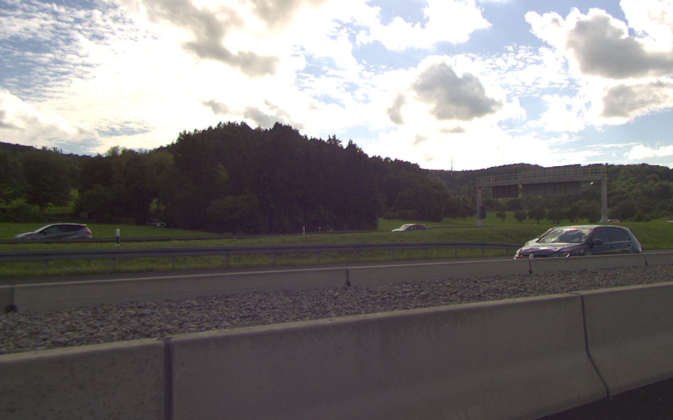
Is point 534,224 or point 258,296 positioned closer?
point 258,296

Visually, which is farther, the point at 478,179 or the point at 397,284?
the point at 478,179

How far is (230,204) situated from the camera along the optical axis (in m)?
73.7

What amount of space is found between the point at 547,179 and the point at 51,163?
7877cm

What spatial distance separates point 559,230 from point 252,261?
29389 mm

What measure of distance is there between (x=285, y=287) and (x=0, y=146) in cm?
8433

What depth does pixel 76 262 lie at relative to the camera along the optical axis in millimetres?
18578

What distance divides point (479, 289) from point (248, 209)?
226ft

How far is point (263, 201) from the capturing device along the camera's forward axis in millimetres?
73635

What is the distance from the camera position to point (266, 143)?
250ft

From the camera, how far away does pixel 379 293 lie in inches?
201

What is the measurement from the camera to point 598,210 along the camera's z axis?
2462 inches

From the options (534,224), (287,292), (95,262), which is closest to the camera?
(287,292)

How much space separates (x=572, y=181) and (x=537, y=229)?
33.7 metres

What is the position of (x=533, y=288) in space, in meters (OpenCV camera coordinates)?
(2.32, 0.89, 5.66)

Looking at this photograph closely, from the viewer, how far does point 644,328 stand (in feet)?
15.5

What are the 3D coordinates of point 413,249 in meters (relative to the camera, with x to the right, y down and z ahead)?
(4.33, 2.16, 26.95)

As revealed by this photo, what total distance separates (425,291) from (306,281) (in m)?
1.40

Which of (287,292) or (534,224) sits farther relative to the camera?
(534,224)

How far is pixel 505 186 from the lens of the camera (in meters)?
75.4

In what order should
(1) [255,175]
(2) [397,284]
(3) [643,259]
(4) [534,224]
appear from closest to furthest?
(2) [397,284] → (3) [643,259] → (4) [534,224] → (1) [255,175]

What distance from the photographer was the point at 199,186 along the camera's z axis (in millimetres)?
78052

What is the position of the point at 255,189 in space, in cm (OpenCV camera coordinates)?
(-1298, -310, 7604)
